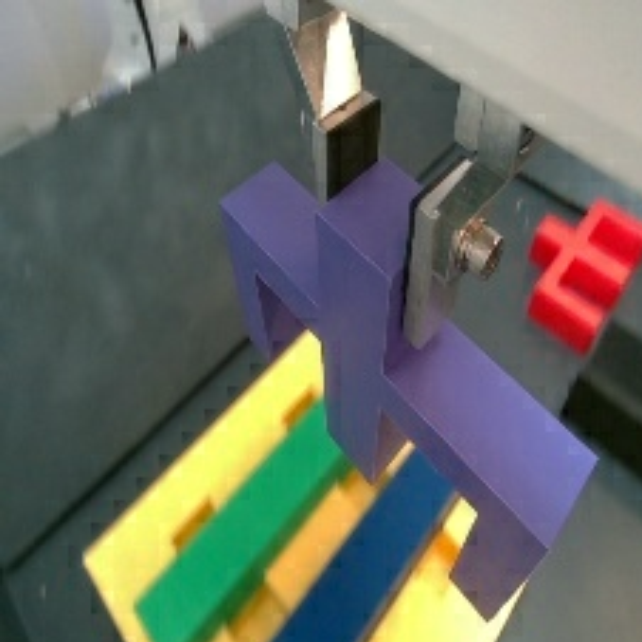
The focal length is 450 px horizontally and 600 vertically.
Sanity check: how long is the red block really? ~15.6 cm
Can you estimate how far the red block at pixel 589,265 is from the green bar at pixel 225,563? ~42.4 cm
Which has the larger distance to the camera, the red block or the green bar? The red block
